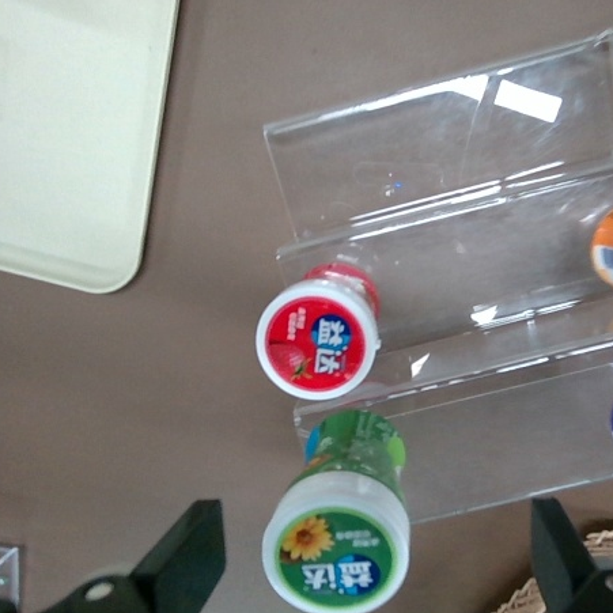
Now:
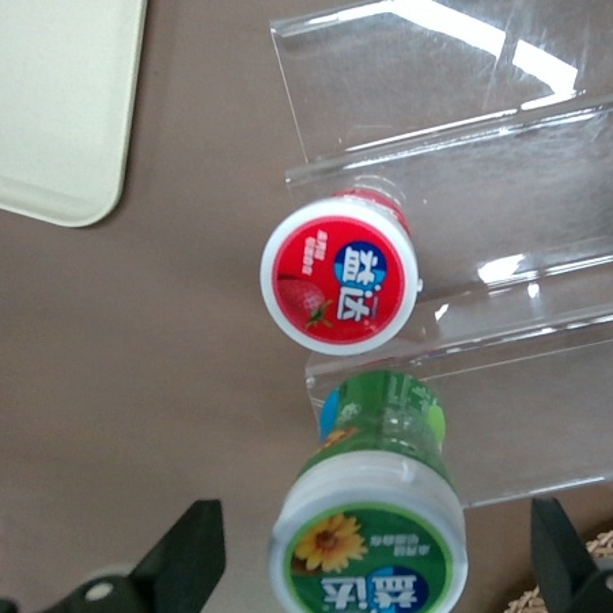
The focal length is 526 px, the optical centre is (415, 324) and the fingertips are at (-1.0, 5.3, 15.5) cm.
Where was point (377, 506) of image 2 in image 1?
[340, 510]
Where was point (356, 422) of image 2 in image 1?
[330, 450]
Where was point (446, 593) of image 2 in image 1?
[393, 574]
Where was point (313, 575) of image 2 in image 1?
[295, 563]
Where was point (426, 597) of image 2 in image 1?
[378, 578]
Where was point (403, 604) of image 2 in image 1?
[362, 584]
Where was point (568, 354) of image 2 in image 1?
[503, 393]
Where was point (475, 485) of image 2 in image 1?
[433, 501]
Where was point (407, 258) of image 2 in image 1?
[367, 326]
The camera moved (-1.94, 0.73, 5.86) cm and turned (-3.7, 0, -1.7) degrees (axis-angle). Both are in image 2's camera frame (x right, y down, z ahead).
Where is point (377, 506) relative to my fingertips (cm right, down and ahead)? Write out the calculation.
In image 1: (340, 510)
Lens distortion: small
Without the rotation = (340, 510) rotated by (3.7, 0, 1.7) degrees = (337, 470)
Shift in x = 337 − 377 = -40 px
Pixels from centre = 337 − 415 = -78 px
Depth = (focal length × move right − pixels from centre × move ahead) / shift = (526 × (-1.94) − (-78) × 5.86) / (-40) = (-1020.44 − (-457.08)) / (-40) = -563.36 / (-40) = 14.1 cm
Right of the camera = (x − centre x) × depth / focal length = (377 − 415) × 14.1 / 526 = -1.0 cm
Down from the camera = (y − centre y) × depth / focal length = (506 − 324) × 14.1 / 526 = 4.9 cm
From the fingertips = (right, down, depth) − fingertips = (-1.0, 4.9, 14.1) − (-1.0, 5.3, 15.5) = (0.0, -0.4, -1.4) cm
Between the fingers? yes
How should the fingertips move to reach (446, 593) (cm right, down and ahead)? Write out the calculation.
In image 1: (393, 574)
Lens distortion: small
Without the rotation = (393, 574) rotated by (3.7, 0, 1.7) degrees = (387, 533)
Shift in y = 533 − 593 = -60 px
Pixels from centre = 533 − 324 = 209 px
Depth = (focal length × move down − pixels from centre × move ahead) / shift = (526 × 0.73 − 209 × 5.86) / (-60) = (383.98 − 1224.74) / (-60) = -840.76 / (-60) = 14.0 cm
Right of the camera = (x − centre x) × depth / focal length = (446 − 415) × 14.0 / 526 = 0.8 cm
Down from the camera = (y − centre y) × depth / focal length = (593 − 324) × 14.0 / 526 = 7.2 cm
From the fingertips = (right, down, depth) − fingertips = (0.8, 7.2, 14.0) − (-1.0, 5.3, 15.5) = (1.8, 1.9, -1.5) cm
Between the fingers? maybe
